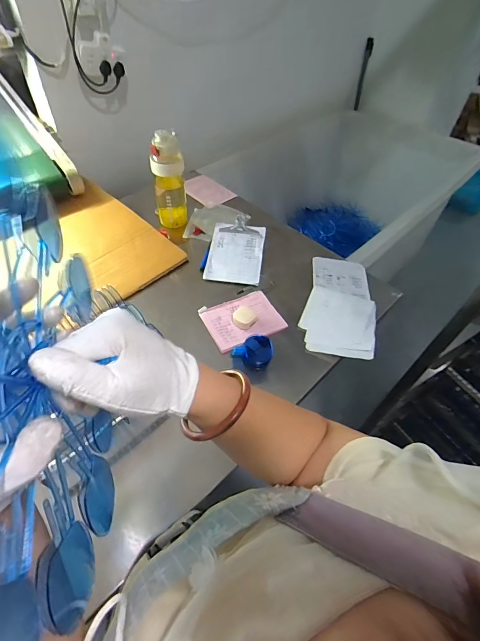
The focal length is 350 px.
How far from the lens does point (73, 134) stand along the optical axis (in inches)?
43.72

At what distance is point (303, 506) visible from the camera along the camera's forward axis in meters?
0.284

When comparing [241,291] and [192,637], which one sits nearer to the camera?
[192,637]

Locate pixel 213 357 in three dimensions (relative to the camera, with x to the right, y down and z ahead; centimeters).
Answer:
(-5.9, 8.3, 78.1)

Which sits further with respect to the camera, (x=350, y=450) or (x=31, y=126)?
(x=31, y=126)

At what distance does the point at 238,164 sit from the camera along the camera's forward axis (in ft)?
5.626

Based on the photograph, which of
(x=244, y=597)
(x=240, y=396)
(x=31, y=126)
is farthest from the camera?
(x=31, y=126)

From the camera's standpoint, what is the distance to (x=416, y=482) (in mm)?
272

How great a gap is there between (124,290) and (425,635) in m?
0.812

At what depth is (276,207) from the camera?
1757mm

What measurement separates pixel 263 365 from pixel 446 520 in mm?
527

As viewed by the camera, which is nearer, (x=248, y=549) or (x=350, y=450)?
(x=248, y=549)

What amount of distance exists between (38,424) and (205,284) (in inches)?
28.03

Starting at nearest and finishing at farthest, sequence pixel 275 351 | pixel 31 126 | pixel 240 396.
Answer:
pixel 240 396 < pixel 275 351 < pixel 31 126

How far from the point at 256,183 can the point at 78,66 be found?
37.15 inches

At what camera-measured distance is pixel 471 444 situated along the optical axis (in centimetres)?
83.9

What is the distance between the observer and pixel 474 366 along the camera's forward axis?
0.830 metres

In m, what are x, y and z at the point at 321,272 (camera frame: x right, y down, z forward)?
(0.225, -0.131, 0.958)

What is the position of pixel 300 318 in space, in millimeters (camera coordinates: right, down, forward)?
(147, -4, 843)

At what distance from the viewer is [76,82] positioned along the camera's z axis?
1.034 meters

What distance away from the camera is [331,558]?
0.785ft

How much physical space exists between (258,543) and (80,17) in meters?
1.253

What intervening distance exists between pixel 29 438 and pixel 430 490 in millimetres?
277
